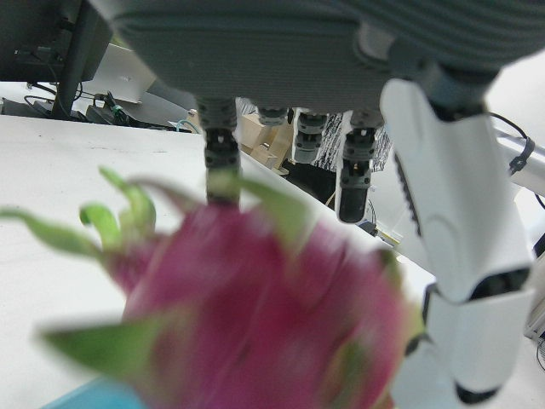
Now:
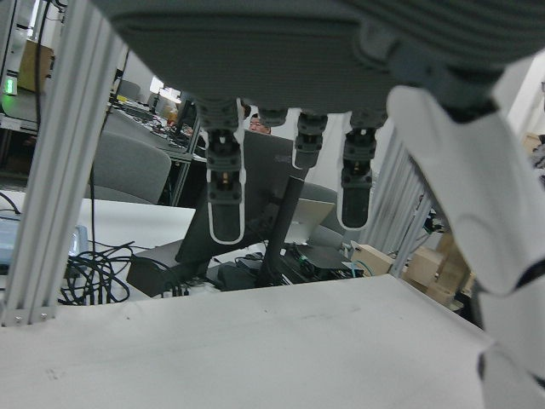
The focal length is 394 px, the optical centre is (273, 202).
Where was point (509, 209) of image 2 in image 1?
moved
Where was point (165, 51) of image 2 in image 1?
on the gripper
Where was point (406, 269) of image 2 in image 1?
hidden
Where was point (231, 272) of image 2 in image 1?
[19, 110]
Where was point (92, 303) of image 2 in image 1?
out of view
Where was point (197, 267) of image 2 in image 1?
out of view
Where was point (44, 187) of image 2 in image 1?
out of view
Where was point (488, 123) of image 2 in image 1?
on the gripper
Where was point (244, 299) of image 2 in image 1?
[16, 124]
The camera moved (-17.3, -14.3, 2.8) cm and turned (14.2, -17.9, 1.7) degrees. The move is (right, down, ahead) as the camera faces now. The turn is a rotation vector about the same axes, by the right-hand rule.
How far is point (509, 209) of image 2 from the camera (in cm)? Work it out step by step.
In image 1: it moved, so can't triangulate
Depth ≈ 7.2 cm
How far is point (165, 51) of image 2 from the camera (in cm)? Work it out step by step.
In image 1: it moves with the camera, so can't triangulate
Depth ≈ 8.4 cm
